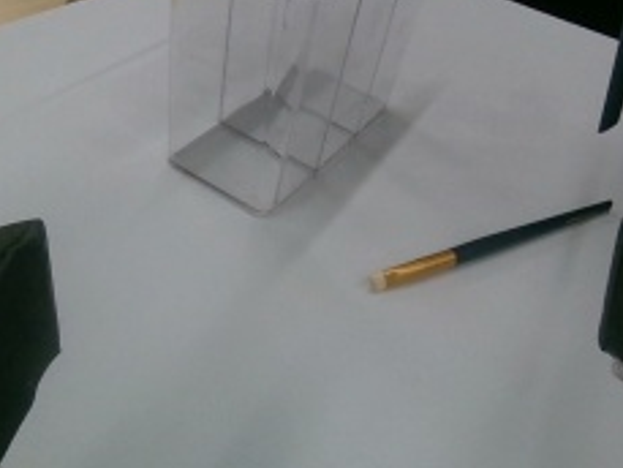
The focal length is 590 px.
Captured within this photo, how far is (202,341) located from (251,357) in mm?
18

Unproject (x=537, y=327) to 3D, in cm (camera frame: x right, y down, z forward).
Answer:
(8.9, 3.7, 24.2)

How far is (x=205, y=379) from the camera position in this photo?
19.8 centimetres

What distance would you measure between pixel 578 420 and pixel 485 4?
0.37 m

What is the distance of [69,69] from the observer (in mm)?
310

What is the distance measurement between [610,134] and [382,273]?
0.21 meters

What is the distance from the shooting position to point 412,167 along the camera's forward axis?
30.3 centimetres

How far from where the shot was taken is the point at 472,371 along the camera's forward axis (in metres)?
0.22

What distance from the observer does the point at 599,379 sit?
230mm

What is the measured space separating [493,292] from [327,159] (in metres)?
0.10

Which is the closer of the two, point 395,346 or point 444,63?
point 395,346

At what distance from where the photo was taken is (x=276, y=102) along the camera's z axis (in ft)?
0.71

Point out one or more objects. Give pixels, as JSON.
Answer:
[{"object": "clear two-compartment holder", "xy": [292, 55]}]

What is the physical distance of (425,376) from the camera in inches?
8.50

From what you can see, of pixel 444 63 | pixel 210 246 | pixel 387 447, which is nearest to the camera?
pixel 387 447

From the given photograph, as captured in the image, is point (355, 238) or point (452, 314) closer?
point (452, 314)

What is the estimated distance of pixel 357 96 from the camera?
27.7cm

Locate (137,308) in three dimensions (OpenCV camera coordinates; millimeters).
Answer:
(-63, 27, 212)
